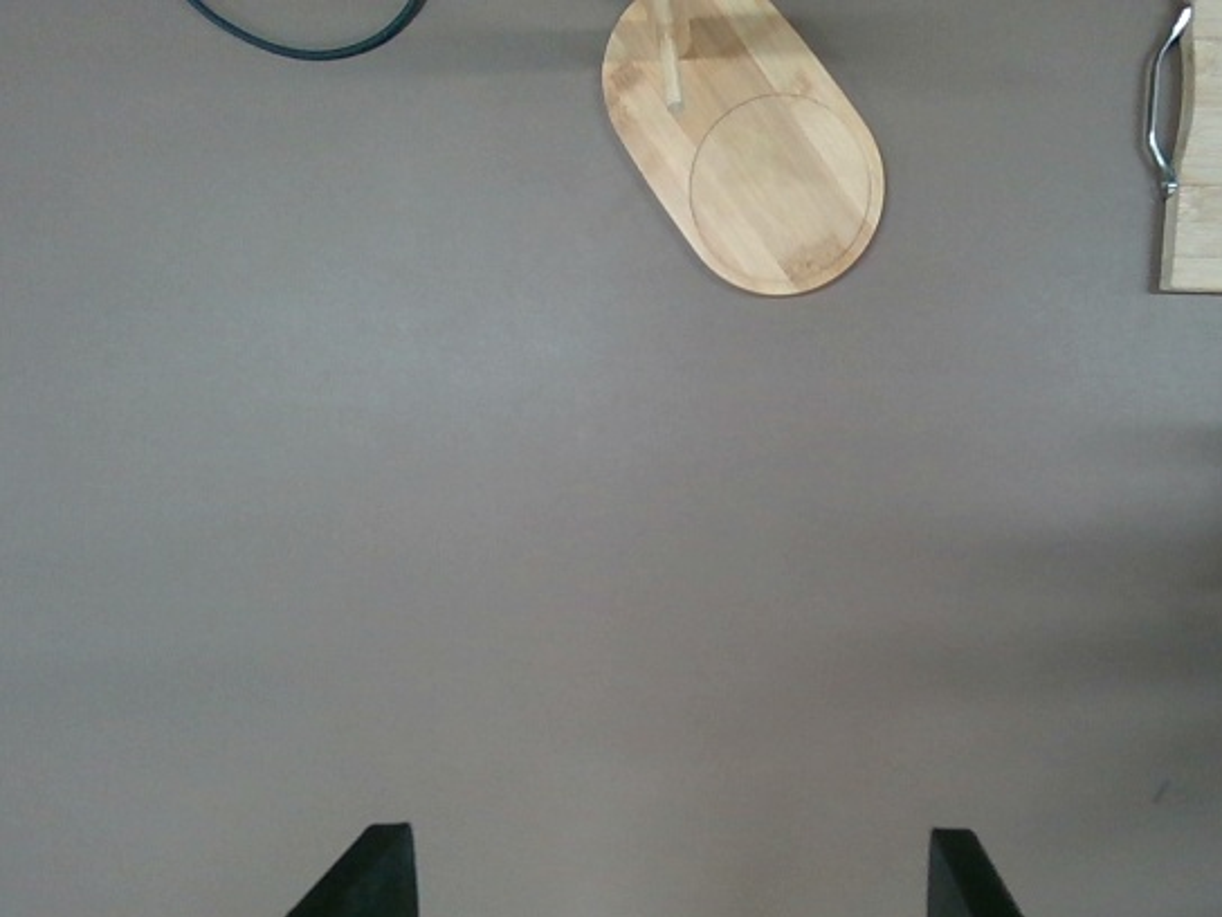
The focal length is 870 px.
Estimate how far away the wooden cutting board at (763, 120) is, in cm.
56.2
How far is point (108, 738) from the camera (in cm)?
63.8
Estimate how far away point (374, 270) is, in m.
0.59
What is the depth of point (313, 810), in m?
0.64
